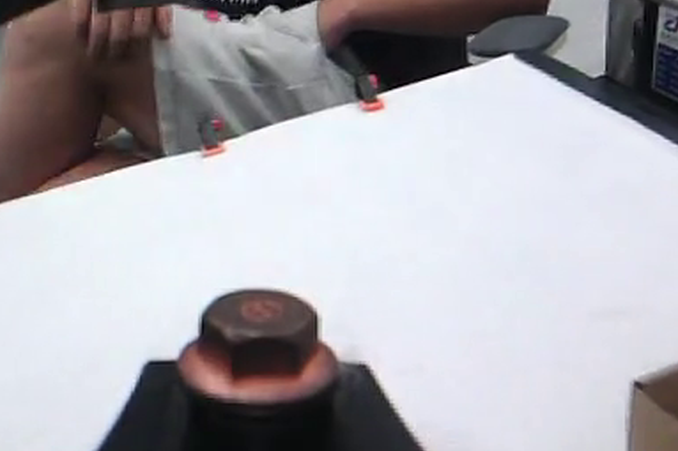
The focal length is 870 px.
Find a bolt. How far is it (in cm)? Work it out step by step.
Location: (264, 329)
Opposite edges: (200, 334), (317, 334)
Span in pixels = 317 - 200 = 117 px
Physical span: about 1.5 cm
Depth = focal length * physical span / span in pixels = 870 * 1.5 / 117 = 11.2 cm
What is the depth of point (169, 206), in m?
0.605
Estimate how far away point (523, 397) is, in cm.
40.1
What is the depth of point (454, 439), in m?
0.385
